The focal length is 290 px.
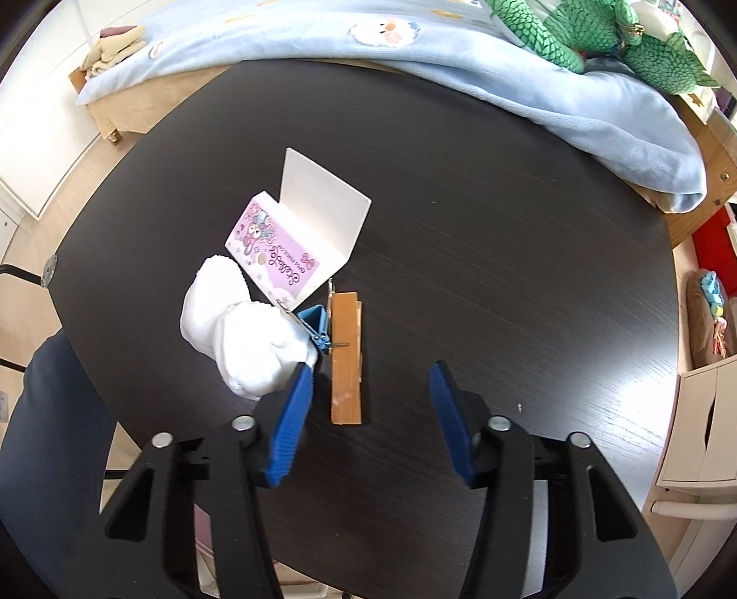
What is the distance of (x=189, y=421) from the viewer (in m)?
0.122

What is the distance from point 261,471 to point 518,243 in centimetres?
17.4

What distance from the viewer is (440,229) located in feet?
0.529

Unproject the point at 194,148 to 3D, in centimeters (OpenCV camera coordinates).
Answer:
(-15.9, -13.7, 19.9)

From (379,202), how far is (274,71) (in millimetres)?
261

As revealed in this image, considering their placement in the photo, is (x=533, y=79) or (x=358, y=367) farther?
(x=533, y=79)

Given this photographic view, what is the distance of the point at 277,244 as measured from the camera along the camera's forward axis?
14.0 centimetres

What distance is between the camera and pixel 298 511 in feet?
0.352

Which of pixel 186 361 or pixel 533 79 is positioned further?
pixel 533 79

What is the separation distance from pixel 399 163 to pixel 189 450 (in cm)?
19.7

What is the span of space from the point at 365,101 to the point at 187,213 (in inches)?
7.02

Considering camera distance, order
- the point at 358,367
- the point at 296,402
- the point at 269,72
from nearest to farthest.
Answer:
the point at 296,402, the point at 358,367, the point at 269,72

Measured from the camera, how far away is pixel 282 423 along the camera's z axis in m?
0.079

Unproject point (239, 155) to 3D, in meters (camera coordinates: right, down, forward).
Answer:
(-0.102, -0.113, 0.190)

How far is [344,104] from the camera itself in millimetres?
212

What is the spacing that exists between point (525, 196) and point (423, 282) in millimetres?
107

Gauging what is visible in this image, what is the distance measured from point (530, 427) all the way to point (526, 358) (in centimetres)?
3.7

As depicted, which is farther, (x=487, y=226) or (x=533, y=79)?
(x=533, y=79)

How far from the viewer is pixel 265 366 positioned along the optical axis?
10.1 cm

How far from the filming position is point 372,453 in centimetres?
11.9

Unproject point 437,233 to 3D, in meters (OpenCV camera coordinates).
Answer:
(0.040, -0.038, 0.160)

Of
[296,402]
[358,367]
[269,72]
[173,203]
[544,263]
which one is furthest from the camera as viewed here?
[269,72]

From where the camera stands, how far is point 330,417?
0.125 meters
